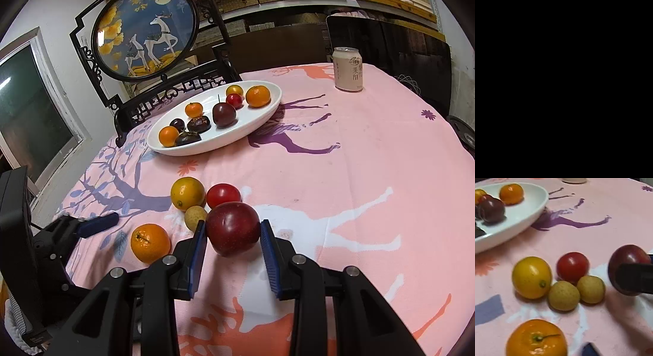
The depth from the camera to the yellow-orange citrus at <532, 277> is 0.142m.
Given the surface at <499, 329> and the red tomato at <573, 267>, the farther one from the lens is the red tomato at <573, 267>.
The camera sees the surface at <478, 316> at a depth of 0.143m.
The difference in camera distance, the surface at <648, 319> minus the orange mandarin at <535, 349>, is 0.056m.
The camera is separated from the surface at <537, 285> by 0.142m.
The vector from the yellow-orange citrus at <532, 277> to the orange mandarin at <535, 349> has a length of 0.063m.
